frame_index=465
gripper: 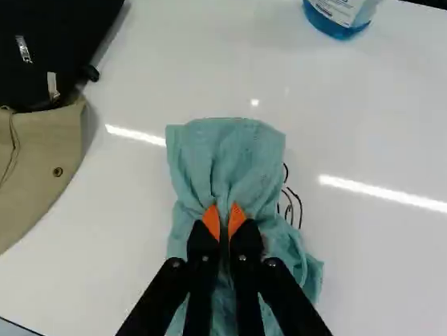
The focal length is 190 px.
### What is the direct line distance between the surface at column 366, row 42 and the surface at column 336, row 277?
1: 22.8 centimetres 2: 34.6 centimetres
2

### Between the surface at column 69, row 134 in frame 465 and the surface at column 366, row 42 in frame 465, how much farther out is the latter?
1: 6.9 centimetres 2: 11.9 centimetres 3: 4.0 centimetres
1

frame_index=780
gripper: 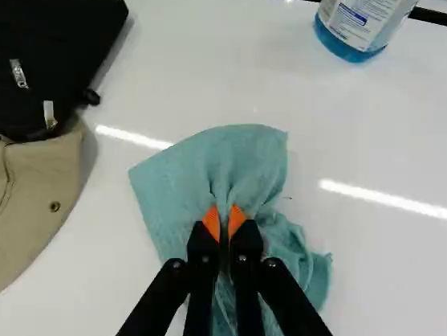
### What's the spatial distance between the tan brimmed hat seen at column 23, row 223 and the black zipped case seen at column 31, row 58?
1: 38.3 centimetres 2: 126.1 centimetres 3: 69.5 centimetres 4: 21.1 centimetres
4

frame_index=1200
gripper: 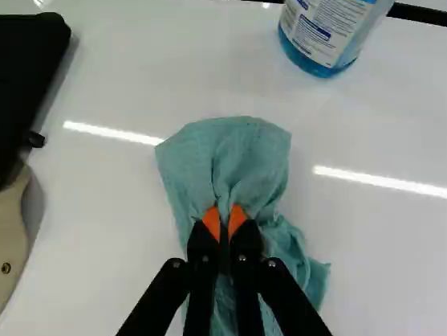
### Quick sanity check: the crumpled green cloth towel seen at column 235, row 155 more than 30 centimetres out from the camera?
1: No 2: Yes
1

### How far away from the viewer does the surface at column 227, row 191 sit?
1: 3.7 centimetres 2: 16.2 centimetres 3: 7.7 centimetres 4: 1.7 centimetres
2

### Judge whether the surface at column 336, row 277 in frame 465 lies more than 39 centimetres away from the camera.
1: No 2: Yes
1

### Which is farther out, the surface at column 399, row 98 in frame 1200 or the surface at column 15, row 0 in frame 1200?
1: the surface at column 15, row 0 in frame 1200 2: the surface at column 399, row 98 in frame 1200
1

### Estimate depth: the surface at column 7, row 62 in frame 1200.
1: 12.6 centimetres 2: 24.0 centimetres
2

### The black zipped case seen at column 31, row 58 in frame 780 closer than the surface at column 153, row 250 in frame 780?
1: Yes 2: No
2

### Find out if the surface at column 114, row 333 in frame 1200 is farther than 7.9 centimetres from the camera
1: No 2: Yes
2

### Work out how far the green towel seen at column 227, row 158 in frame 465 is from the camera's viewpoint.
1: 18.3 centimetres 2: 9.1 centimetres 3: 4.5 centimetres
1

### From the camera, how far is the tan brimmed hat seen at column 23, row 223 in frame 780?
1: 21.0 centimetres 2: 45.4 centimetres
1

